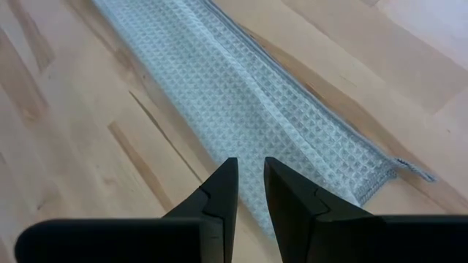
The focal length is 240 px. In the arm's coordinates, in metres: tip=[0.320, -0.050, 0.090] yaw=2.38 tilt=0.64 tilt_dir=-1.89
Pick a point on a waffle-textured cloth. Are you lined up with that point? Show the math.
Waffle-textured cloth: at (256, 117)
Going straight down, the gripper lands at: (280, 175)
Error right in the image ≈ -0.020 m
Error up in the image ≈ 0.051 m
Image right, in the arm's axes = (cos(yaw), sin(yaw)) = (cos(2.38), sin(2.38)) = (-0.724, 0.690)
Image up, in the arm's axes = (-sin(yaw), cos(yaw)) = (-0.690, -0.724)
Move = error right × image right + error up × image up = -0.020 × (-0.724, 0.690) + 0.051 × (-0.690, -0.724) = (-0.021, -0.051) m
New position = tip + move = (0.320, -0.050) + (-0.021, -0.051) = (0.299, -0.101) m
Length of the move = √((-0.021)² + (-0.051)²) = 0.055 m
Lined up (within 0.02 m)? 0.055 ≥ 0.02, so no
